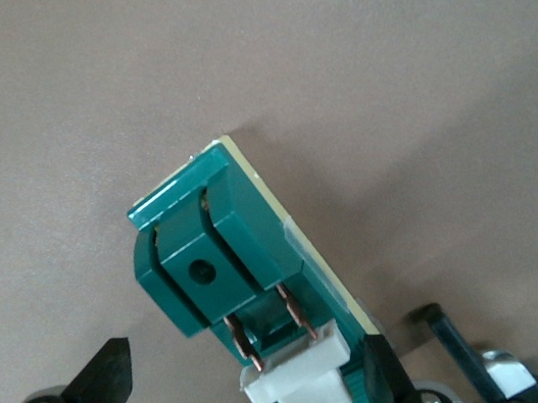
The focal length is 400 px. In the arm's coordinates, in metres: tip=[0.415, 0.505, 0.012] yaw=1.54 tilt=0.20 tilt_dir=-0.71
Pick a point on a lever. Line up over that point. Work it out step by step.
Lever: at (300, 387)
Going straight down, the gripper lands at: (246, 343)
Error right in the picture ≈ 0.024 m
Error up in the picture ≈ 0.005 m (as if seen from straight overhead; perspective puts the point's pixel below the landing spot)
Picture right, in the arm's axes = (cos(yaw), sin(yaw)) = (cos(1.54), sin(1.54)) = (0.031, 1.000)
Picture up, in the arm's axes = (-sin(yaw), cos(yaw)) = (-1.000, 0.031)
Move = error right × picture right + error up × picture up = 0.024 × (0.031, 1.000) + 0.005 × (-1.000, 0.031) = (-0.004, 0.024) m
New position = tip + move = (0.415, 0.505) + (-0.004, 0.024) = (0.411, 0.529) m
Length of the move = √((-0.004)² + 0.024²) = 0.024 m
Lined up to begin with (within 0.02 m)? 0.024 ≥ 0.02, so no
